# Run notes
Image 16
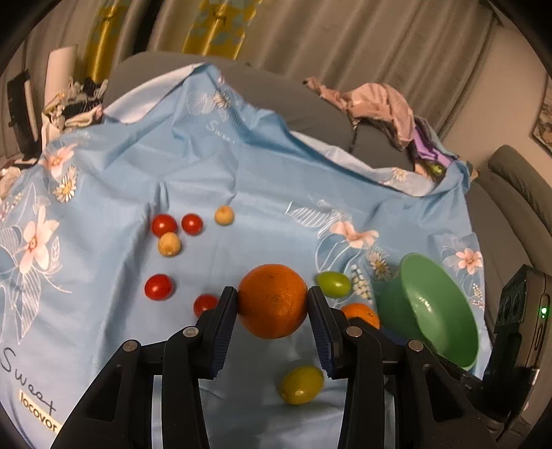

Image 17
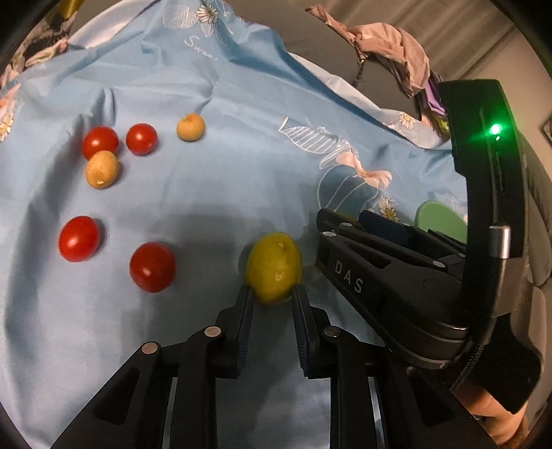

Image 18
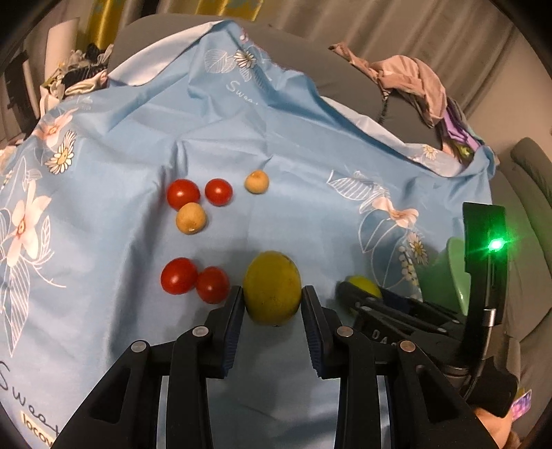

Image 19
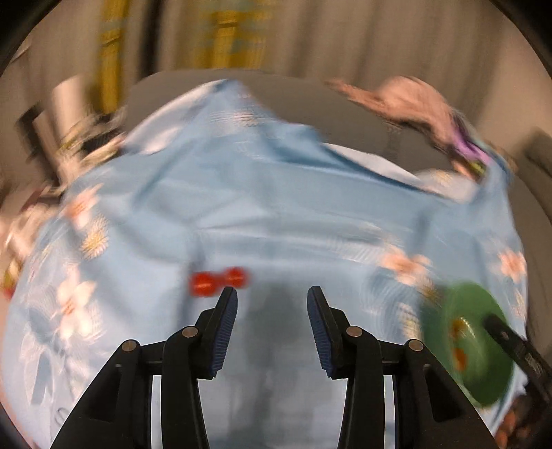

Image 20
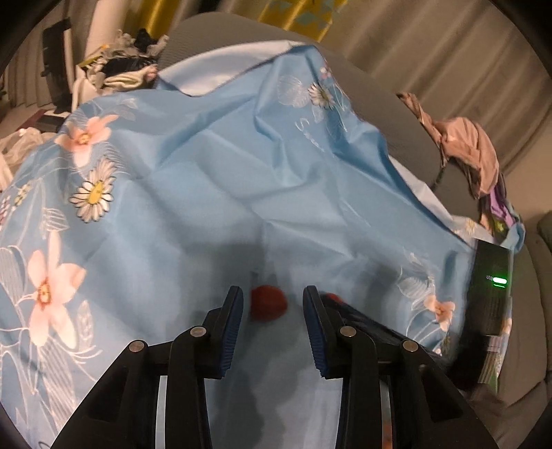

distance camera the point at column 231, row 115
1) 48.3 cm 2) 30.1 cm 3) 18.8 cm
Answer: 2
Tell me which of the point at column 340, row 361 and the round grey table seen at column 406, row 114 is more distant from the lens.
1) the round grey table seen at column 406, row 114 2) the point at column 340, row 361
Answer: 1
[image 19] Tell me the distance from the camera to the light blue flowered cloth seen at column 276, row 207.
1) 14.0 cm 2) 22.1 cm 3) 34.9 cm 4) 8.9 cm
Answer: 3
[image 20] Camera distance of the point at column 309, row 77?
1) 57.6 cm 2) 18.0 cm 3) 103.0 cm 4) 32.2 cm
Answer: 4
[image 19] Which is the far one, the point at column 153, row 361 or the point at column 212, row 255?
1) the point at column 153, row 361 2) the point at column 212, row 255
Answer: 2
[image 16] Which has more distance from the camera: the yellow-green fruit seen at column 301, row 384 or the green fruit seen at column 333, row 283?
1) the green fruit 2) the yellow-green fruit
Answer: 1
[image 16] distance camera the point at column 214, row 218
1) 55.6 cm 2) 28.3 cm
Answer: 2
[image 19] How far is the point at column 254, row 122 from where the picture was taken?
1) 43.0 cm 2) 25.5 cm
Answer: 1
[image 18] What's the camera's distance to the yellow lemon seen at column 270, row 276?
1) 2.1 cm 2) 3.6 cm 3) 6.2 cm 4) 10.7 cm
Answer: 4
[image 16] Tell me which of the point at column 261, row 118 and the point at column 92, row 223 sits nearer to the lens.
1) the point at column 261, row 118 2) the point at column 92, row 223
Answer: 2
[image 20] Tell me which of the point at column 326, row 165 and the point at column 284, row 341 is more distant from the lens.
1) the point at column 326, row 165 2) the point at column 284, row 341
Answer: 1
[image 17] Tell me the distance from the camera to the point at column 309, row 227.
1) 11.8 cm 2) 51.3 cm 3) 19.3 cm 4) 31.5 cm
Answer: 3
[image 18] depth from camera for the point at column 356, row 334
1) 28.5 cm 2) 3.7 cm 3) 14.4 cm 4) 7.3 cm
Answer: 4
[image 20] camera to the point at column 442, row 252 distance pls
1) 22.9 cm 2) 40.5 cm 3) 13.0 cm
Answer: 2
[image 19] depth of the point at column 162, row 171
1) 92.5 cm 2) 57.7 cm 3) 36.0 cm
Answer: 3
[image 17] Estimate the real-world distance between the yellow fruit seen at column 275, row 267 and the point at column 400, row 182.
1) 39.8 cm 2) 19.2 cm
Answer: 1
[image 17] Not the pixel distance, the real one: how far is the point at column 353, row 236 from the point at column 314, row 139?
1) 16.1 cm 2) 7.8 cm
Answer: 1
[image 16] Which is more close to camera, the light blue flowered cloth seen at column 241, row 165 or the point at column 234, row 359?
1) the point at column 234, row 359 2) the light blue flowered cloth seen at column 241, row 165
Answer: 1
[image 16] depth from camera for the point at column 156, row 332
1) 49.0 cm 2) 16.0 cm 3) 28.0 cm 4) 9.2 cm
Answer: 2
